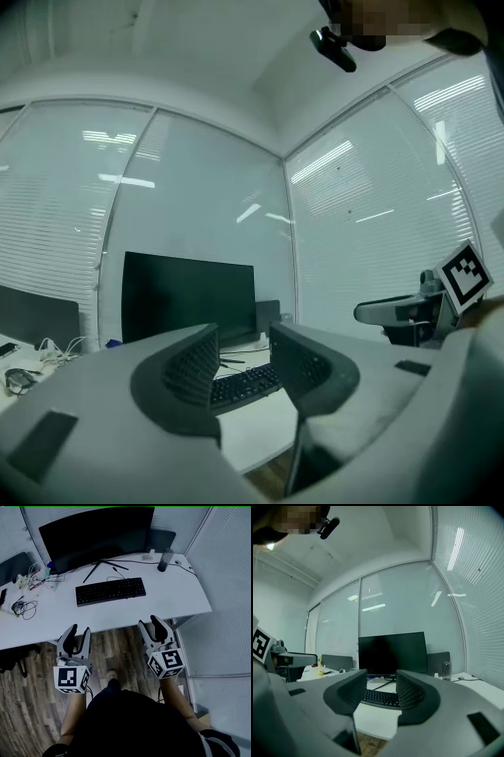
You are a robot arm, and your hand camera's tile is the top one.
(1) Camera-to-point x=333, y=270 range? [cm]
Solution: 89.7
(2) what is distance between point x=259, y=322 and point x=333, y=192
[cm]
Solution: 99.3
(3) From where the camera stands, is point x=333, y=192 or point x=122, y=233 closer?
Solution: point x=122, y=233
